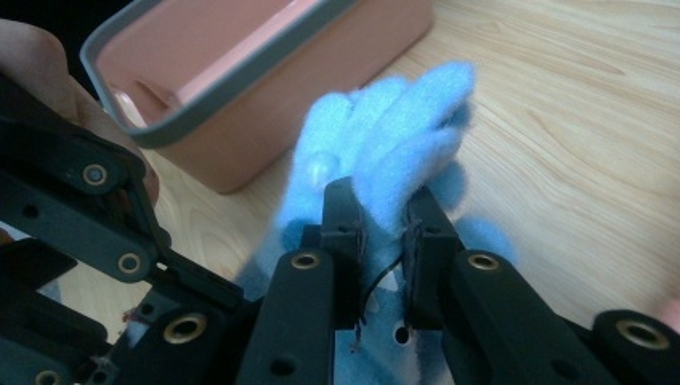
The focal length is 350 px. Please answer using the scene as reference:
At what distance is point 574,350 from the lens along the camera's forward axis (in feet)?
0.16

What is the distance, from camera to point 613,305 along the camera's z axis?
164mm

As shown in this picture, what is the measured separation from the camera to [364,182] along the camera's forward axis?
0.09 m

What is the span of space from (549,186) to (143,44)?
35.9 cm

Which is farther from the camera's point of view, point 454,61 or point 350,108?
point 454,61

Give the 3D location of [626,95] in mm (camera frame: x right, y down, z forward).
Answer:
(179, -61, 215)

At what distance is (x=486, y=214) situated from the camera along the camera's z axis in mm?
206

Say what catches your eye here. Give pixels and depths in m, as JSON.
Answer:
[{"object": "tub", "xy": [241, 89], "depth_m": 0.214}]

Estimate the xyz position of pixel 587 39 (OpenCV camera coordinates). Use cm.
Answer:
(17.7, -11.0, 24.6)

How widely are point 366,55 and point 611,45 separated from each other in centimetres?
16.9

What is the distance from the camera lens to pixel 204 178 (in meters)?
0.25

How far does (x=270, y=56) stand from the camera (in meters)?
0.21

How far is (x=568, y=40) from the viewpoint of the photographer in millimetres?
250

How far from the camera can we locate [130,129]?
203 millimetres

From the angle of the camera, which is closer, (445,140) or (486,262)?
(486,262)

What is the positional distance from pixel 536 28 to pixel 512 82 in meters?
0.06

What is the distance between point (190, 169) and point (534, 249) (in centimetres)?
22.0

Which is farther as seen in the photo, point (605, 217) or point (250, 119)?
point (250, 119)
